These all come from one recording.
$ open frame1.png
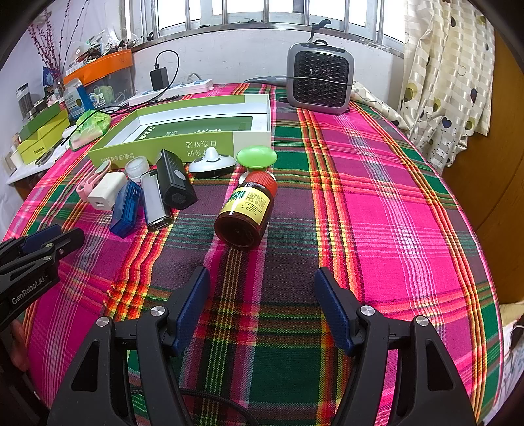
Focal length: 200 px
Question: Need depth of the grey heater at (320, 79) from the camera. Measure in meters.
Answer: 0.265

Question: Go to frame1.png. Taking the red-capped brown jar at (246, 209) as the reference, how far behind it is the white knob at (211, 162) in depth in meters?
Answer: 0.051

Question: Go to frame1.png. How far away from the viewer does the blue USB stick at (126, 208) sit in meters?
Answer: 0.139

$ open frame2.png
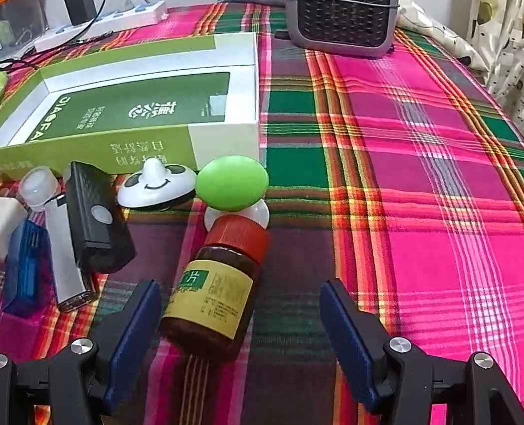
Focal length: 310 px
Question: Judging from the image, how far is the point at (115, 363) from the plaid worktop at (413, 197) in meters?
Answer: 0.171

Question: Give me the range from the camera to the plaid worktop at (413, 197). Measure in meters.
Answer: 0.168

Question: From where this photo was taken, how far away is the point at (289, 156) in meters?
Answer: 0.189

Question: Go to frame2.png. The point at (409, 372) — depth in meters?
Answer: 0.064

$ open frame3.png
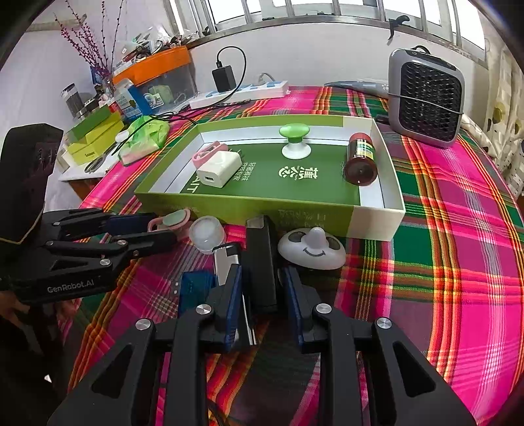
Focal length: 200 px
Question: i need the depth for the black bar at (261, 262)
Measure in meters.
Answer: 0.115

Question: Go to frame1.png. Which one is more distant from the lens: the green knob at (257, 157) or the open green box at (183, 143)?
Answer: open green box

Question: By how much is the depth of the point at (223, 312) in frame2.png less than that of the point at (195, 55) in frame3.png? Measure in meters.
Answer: 0.428

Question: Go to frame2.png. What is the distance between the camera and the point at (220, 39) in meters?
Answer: 0.246

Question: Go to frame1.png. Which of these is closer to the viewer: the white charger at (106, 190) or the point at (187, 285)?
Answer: point at (187, 285)

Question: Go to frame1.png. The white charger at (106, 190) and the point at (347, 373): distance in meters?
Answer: 0.240

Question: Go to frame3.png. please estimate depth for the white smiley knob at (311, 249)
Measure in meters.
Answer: 0.117

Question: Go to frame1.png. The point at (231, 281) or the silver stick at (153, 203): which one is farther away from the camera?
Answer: silver stick at (153, 203)

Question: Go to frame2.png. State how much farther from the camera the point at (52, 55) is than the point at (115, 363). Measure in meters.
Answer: 0.308

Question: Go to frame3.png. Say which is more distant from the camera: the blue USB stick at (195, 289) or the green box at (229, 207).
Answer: green box

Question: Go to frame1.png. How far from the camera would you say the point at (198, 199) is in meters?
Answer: 0.170

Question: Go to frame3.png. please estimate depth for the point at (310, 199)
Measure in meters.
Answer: 0.171

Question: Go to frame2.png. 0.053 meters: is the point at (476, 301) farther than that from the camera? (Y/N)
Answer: Y

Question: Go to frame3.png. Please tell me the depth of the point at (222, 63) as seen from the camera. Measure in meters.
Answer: 0.537

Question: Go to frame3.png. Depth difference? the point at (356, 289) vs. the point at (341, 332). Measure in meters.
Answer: 0.055

